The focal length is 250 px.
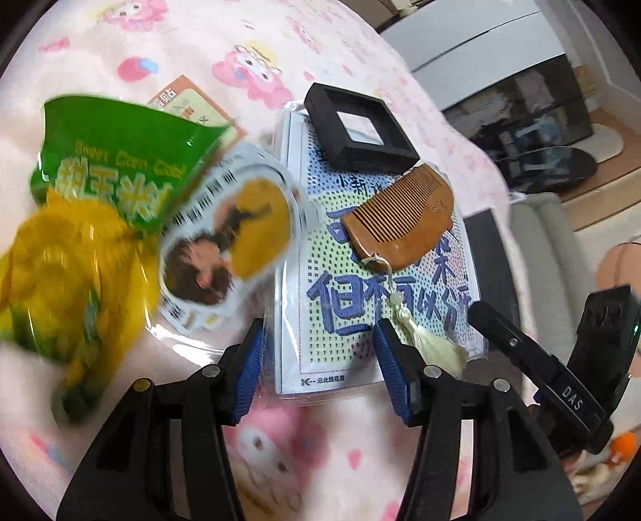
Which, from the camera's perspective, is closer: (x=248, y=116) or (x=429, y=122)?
(x=248, y=116)

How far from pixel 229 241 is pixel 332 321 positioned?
61 mm

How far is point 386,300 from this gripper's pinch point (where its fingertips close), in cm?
3.9

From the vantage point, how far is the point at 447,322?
0.149 metres

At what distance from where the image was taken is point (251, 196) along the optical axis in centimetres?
10.9

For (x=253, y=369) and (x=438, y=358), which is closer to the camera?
(x=253, y=369)

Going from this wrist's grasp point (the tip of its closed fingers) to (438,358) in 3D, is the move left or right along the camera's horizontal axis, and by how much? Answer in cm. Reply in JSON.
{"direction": "right", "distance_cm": 7.3}

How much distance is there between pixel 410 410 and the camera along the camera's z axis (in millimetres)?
64

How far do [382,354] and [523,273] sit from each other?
3.227ft

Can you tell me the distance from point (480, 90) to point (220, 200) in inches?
82.76

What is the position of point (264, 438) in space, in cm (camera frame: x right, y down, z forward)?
(-2.8, 9.0, 10.0)

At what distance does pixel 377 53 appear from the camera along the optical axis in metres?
0.578

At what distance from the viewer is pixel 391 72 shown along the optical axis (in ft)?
1.946

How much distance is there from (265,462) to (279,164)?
15.4 cm

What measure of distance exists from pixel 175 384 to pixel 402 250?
132mm

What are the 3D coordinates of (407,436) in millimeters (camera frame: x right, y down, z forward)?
(84, 165, 179)

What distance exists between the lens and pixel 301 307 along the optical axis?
11.1 cm

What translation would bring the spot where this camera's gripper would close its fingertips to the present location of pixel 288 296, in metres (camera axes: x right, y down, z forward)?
(-0.013, -0.019, -0.021)

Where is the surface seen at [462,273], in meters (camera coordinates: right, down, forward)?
(0.114, 0.009, 0.172)

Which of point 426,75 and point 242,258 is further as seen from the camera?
point 426,75

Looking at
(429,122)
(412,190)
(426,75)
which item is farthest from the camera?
(426,75)

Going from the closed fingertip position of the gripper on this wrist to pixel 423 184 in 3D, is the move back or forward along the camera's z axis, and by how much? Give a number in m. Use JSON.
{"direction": "forward", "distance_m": 0.039}

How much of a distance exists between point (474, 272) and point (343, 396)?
5.79 inches

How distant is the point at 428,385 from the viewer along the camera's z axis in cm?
6.9

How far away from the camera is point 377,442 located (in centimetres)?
15.4

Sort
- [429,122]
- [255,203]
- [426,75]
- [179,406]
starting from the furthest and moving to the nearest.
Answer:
[426,75] > [429,122] > [255,203] > [179,406]

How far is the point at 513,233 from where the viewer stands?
1.049 m
